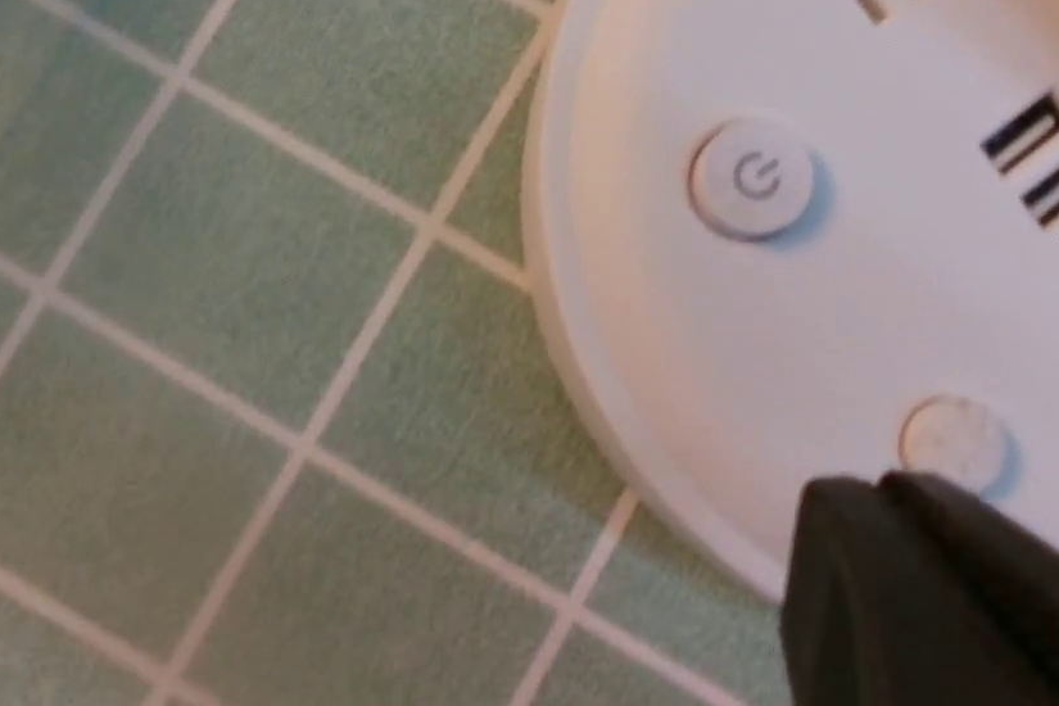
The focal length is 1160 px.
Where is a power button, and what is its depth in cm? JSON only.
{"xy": [752, 177], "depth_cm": 14.4}
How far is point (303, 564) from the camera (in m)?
0.172
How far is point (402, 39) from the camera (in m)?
0.180
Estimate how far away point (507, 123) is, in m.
0.178
